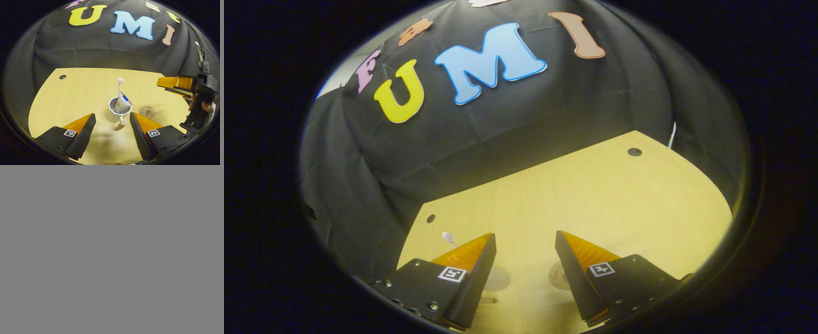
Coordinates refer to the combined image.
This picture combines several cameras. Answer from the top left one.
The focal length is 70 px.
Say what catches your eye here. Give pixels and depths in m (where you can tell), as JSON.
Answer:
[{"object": "wooden desktop", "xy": [77, 96], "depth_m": 0.368}, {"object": "cup", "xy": [122, 124]}]

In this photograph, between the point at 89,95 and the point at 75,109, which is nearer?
the point at 75,109

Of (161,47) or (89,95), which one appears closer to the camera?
(89,95)

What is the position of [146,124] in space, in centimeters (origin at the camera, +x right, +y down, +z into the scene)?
(5.7, 7.7, 8.7)

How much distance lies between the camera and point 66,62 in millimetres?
598

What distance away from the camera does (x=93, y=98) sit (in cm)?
37.0

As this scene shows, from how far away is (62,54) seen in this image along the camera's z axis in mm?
548

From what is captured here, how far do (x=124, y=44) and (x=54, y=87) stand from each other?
2.264 ft

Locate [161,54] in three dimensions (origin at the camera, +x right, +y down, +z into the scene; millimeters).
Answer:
(600, -376, 625)

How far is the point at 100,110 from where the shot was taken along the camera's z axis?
32.1 cm

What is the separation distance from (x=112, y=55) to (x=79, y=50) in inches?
11.89

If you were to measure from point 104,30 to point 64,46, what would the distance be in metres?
0.40

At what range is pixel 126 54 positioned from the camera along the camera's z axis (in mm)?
624

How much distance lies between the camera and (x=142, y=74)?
26.49 inches

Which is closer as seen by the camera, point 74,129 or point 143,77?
point 74,129

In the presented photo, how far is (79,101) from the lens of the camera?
34.1 cm

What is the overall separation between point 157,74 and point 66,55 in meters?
1.04

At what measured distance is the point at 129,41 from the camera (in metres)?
0.55
